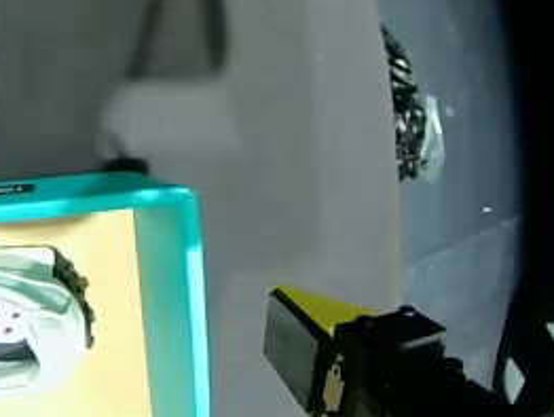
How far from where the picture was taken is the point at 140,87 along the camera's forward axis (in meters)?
0.334

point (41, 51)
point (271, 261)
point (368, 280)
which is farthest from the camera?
point (368, 280)

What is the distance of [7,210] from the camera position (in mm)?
179

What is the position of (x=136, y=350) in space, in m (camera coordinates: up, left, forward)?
(-0.124, 0.112, 0.358)

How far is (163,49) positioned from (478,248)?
6.104ft

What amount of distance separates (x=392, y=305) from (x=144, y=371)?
28.4cm

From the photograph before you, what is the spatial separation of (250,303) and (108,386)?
146 millimetres

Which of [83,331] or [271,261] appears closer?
[83,331]

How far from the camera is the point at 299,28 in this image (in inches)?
15.76

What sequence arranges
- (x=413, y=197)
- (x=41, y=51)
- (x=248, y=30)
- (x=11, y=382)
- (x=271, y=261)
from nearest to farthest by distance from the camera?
(x=11, y=382), (x=41, y=51), (x=248, y=30), (x=271, y=261), (x=413, y=197)

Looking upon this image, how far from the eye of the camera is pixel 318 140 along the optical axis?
42.3 cm

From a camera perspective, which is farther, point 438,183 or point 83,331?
point 438,183

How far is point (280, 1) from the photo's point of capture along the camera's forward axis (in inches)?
15.27

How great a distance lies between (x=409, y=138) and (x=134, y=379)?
1.019 m

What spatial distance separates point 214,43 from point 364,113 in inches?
6.85

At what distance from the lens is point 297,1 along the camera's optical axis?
397 mm

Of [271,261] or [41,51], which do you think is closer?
[41,51]

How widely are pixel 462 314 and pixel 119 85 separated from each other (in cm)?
193.1

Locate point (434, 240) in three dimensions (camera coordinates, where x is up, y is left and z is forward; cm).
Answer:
(-13.9, -62.6, 168.3)

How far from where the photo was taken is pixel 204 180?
1.217 feet

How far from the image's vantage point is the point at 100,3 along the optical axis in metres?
0.308

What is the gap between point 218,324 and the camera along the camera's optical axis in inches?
15.67

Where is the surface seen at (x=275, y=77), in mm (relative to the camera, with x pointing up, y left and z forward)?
(116, -2, 393)
